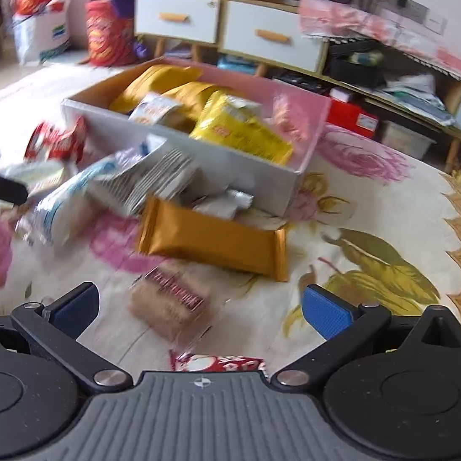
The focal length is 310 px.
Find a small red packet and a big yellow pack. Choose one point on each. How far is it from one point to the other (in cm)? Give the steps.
Small red packet: pixel (49, 142), depth ≈ 28.4 cm
Big yellow pack: pixel (224, 123), depth ≈ 26.0 cm
Difference across the image ≈ 17.4 cm
Depth difference = 28.4 − 26.0 = 2.4 cm
Straight-line distance = √(difference across the image² + depth difference²) = √(17.4² + 2.4²) = 17.6 cm
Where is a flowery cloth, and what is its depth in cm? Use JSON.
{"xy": [378, 226], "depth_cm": 26.4}
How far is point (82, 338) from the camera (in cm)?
16.5
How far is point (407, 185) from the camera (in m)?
0.323
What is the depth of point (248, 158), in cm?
23.5
